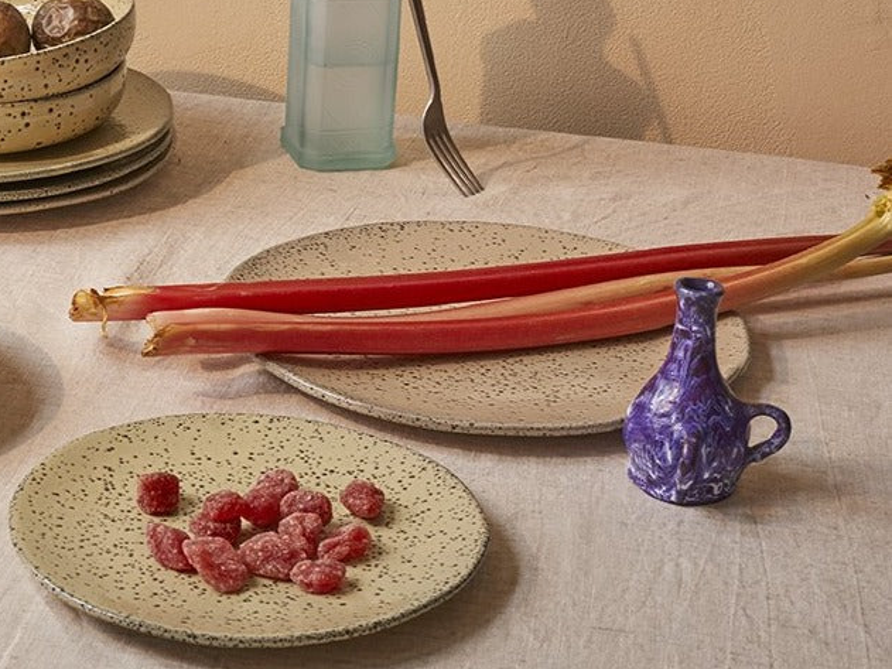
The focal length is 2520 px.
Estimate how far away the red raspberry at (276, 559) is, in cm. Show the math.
Edges: (240, 555), (306, 555)
Actual size ≈ 3.4 cm
Size in the image = 306 - 240 = 66 px
Distance = focal length · actual size / size in the image = 2520 · 3.4 / 66 = 129.8 cm
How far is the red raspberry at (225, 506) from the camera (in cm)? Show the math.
Edges: (201, 507), (244, 506)
Actual size ≈ 2.2 cm
Size in the image = √((244 - 201)² + (507 - 506)²) = 43 px
Distance = focal length · actual size / size in the image = 2520 · 2.2 / 43 = 128.9 cm
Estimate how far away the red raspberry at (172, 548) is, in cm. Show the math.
Edges: (169, 525), (169, 570)
Actual size ≈ 2.3 cm
Size in the image = 570 - 525 = 45 px
Distance = focal length · actual size / size in the image = 2520 · 2.3 / 45 = 128.8 cm
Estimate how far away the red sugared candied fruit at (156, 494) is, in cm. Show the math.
Edges: (159, 470), (159, 517)
Actual size ≈ 2.5 cm
Size in the image = 517 - 470 = 47 px
Distance = focal length · actual size / size in the image = 2520 · 2.5 / 47 = 134.0 cm
